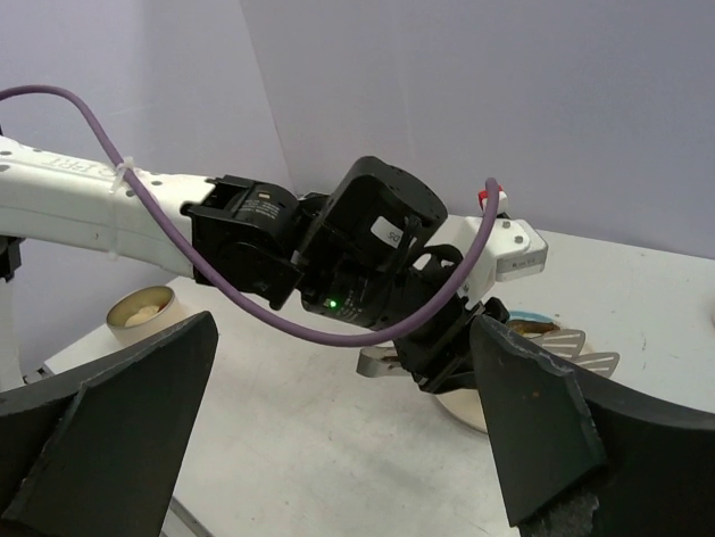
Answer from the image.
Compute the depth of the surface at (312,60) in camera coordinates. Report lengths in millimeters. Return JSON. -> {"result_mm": 950}
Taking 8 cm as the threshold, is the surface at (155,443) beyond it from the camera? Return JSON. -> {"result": true}
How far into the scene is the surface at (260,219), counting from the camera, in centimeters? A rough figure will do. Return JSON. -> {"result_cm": 30}
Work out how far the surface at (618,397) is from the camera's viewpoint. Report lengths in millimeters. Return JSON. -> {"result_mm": 80}
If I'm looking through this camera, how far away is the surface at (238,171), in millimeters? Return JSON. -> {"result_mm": 1060}
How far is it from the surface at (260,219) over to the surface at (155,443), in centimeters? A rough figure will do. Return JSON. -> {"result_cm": 20}
